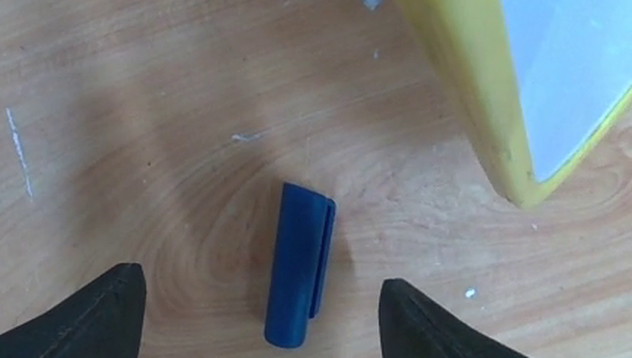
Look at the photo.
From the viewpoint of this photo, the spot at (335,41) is 0.16 meters away.
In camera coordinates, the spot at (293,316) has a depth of 0.16 meters.
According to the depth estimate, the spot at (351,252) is 0.17 meters from the camera.
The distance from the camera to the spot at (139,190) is 0.16 meters.
